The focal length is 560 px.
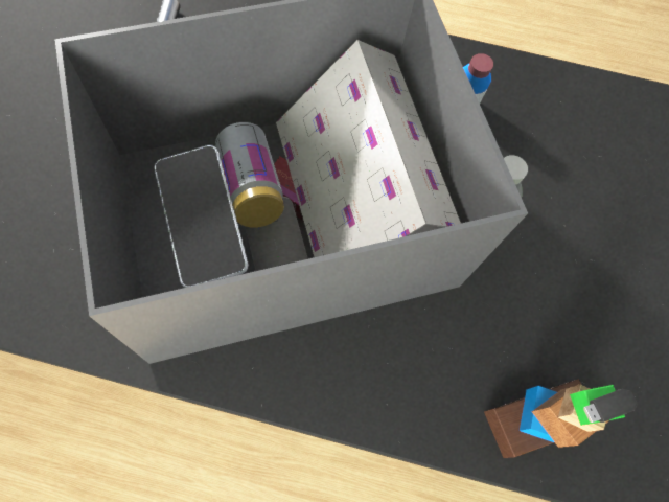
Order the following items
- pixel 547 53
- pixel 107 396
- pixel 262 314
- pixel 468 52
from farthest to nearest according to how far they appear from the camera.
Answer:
pixel 547 53 > pixel 107 396 > pixel 468 52 > pixel 262 314

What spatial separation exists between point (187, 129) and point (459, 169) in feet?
1.20

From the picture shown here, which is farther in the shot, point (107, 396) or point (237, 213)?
point (107, 396)

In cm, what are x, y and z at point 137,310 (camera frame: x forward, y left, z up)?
(47.3, 17.1, -5.1)

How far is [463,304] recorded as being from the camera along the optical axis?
71.9 cm

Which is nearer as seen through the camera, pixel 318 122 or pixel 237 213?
pixel 237 213

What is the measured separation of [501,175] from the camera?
1.789 ft

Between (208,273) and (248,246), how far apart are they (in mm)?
133

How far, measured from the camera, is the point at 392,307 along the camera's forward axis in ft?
2.33

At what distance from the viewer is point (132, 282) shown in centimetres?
63.9

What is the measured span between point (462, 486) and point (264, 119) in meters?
0.93

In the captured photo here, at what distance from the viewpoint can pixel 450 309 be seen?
2.347 ft

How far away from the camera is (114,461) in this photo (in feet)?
3.95

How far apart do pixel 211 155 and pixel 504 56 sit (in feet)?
1.68

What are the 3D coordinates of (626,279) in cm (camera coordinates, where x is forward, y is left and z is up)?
(75.1, -38.4, -3.8)

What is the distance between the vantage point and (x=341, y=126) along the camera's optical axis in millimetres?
656

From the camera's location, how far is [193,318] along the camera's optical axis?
1.772 feet
